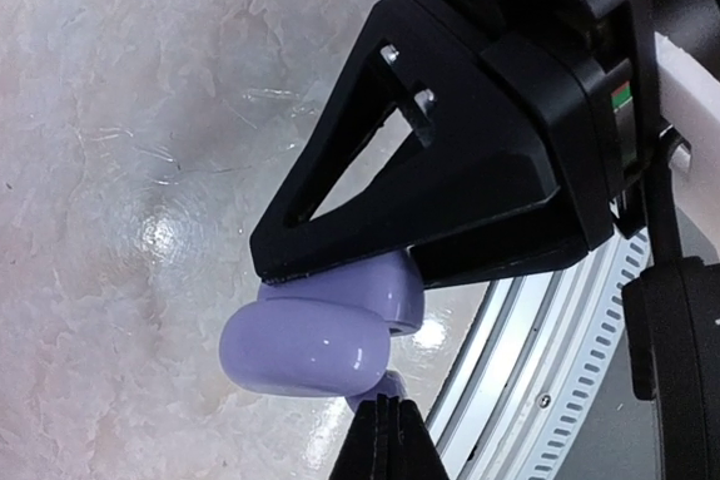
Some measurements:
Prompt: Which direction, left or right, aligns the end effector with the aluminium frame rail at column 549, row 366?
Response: right

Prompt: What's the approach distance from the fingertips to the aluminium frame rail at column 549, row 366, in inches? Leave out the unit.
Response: 5.4

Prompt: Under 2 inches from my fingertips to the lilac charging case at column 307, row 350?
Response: Yes

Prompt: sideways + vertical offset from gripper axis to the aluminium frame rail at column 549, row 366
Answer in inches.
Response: right: 4.6 and down: 5.7

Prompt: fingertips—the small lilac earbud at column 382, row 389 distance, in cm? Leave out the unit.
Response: 0.8

